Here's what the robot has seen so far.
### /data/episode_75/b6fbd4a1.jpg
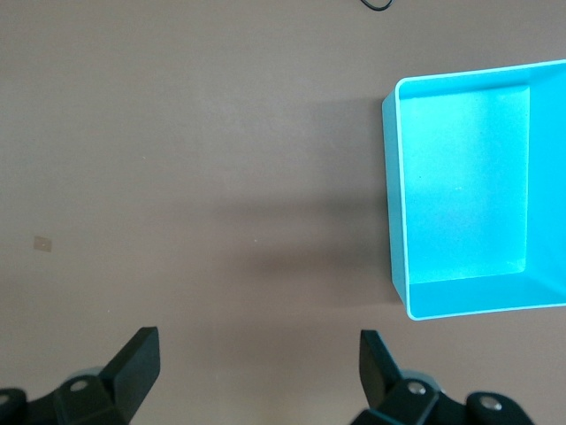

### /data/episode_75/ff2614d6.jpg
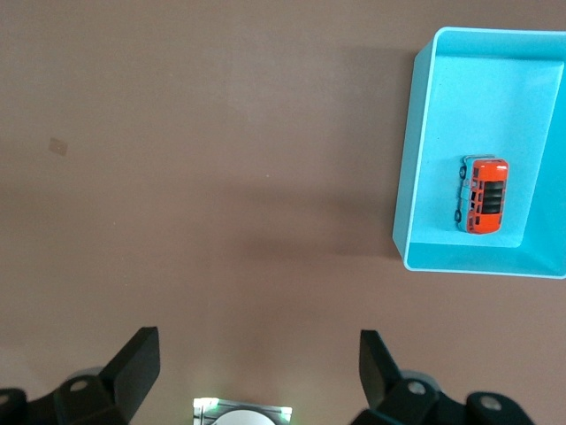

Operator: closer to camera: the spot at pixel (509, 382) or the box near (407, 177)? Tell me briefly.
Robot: The box near (407, 177), I think.
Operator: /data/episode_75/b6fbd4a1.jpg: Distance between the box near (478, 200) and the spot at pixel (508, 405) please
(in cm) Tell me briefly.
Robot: Roughly 51.5 cm in a straight line.
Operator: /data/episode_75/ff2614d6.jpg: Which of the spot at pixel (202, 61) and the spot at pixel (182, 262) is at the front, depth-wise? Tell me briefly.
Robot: The nearer one is the spot at pixel (202, 61).
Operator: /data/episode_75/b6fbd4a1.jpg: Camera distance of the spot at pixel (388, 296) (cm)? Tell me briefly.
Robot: It's about 57.2 cm away.
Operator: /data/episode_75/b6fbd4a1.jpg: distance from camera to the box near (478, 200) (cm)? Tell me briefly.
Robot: 54.1 cm from the camera.
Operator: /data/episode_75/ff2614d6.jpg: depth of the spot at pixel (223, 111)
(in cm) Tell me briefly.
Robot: Around 54.4 cm.
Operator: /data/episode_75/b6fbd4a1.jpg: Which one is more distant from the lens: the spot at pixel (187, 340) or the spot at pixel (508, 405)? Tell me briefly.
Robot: I'd go with the spot at pixel (187, 340).
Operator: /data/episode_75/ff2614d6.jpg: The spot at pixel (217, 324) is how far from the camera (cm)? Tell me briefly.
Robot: Maybe 64.0 cm.
